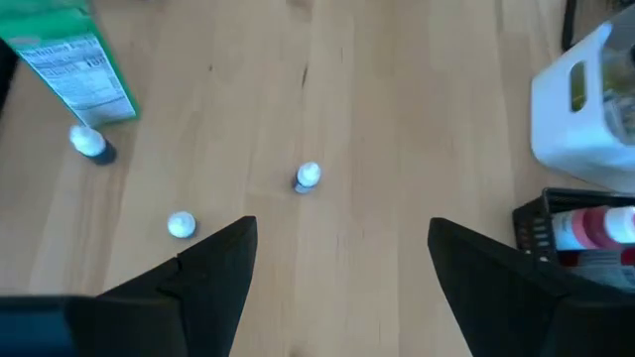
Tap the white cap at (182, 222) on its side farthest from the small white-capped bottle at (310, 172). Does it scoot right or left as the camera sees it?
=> Right
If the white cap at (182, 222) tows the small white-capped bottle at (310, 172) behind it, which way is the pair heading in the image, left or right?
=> Left
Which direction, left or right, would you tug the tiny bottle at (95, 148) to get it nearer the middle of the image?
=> Right
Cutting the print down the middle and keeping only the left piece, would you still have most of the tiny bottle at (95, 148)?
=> Yes
